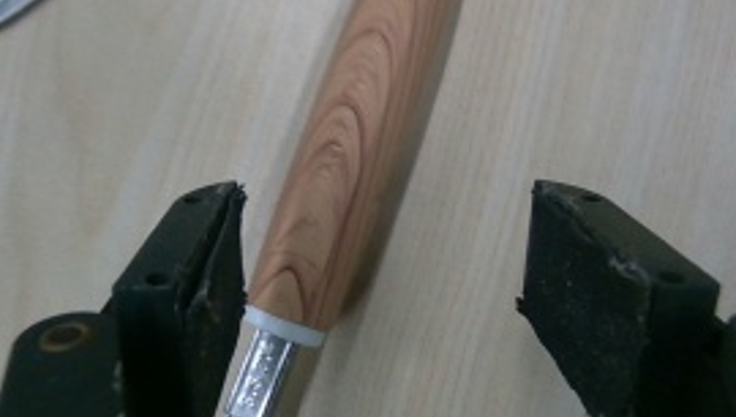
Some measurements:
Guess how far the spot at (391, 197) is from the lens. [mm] 153
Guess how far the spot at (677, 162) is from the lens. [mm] 149
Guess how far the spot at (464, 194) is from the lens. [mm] 151
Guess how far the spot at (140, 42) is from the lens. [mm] 158
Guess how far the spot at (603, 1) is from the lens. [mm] 150
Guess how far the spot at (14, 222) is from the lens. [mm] 160
